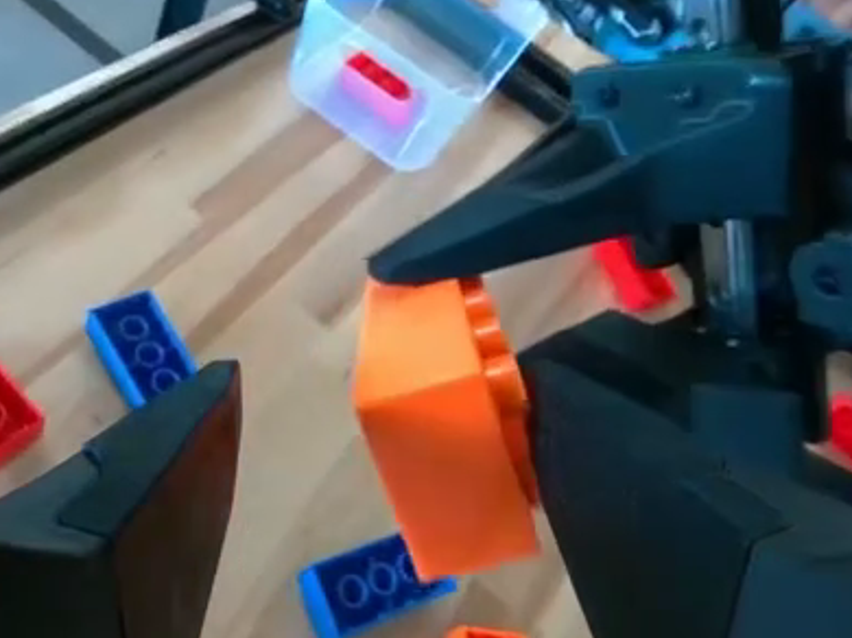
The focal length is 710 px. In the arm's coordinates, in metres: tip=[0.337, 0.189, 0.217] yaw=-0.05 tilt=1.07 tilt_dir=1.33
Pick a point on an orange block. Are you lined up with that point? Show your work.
Orange block: pixel (440, 387)
Spot straight below the gripper: (395, 398)
Gap right in the image ≈ 0.005 m
Gap up in the image ≈ -0.001 m
Image right, in the arm's axes = (cos(yaw), sin(yaw)) = (cos(-0.05), sin(-0.05)) = (0.999, -0.050)
Image up, in the arm's axes = (-sin(yaw), cos(yaw)) = (0.050, 0.999)
Move = gap right × image right + gap up × image up = 0.005 × (0.999, -0.050) + (-0.001) × (0.050, 0.999) = (0.005, -0.001) m
New position = tip + move = (0.337, 0.189) + (0.005, -0.001) = (0.342, 0.188) m
Length of the move = √(0.005² + (-0.001)²) = 0.005 m
Lined up (within 0.02 m)? 0.005 < 0.02, so yes
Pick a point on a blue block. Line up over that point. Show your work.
Blue block: pixel (361, 586)
Spot straight below the gripper: (395, 398)
Gap right in the image ≈ 0.080 m, ignoring height (the point only appears left of the landing spot because of the viewpoint)
Gap up in the image ≈ 0.037 m, ignoring height (the point only appears below the landing spot because of the viewpoint)
Image right, in the arm's axes = (cos(yaw), sin(yaw)) = (cos(-0.05), sin(-0.05)) = (0.999, -0.050)
Image up, in the arm's axes = (-sin(yaw), cos(yaw)) = (0.050, 0.999)
Move = gap right × image right + gap up × image up = 0.080 × (0.999, -0.050) + 0.037 × (0.050, 0.999) = (0.082, 0.033) m
New position = tip + move = (0.337, 0.189) + (0.082, 0.033) = (0.419, 0.222) m
Length of the move = √(0.082² + 0.033²) = 0.088 m
Lined up before moving (within 0.02 m)? 0.088 ≥ 0.02, so no
